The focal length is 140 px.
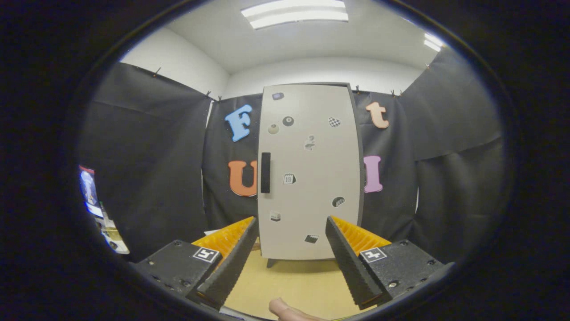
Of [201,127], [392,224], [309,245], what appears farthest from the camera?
[201,127]

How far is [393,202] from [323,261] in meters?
0.808

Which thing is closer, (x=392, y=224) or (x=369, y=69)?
(x=392, y=224)

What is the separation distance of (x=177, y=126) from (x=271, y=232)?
1.263 meters

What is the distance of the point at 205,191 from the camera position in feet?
4.076

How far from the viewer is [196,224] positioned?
3.372 ft

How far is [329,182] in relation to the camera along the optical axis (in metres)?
0.536

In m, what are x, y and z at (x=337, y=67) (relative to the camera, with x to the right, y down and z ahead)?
(0.730, -1.617, 1.604)

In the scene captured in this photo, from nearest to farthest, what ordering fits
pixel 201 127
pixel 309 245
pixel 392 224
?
1. pixel 309 245
2. pixel 392 224
3. pixel 201 127

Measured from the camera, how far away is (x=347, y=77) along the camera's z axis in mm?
1532

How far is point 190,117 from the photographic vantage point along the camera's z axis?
1117 mm

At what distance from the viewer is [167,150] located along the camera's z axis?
873 millimetres

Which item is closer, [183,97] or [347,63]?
[183,97]

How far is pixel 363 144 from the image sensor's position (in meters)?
1.089

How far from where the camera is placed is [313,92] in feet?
1.997

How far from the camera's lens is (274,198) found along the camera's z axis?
0.554 meters

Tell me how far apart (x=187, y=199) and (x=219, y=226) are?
1.432 feet

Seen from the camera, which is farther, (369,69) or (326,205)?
(369,69)

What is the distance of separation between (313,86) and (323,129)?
273 mm

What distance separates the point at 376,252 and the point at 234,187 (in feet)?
4.188

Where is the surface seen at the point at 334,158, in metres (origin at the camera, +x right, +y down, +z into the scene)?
(0.177, -0.013, 0.548)

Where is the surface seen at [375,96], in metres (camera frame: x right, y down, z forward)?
(0.885, -0.777, 1.125)

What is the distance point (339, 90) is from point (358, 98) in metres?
0.804
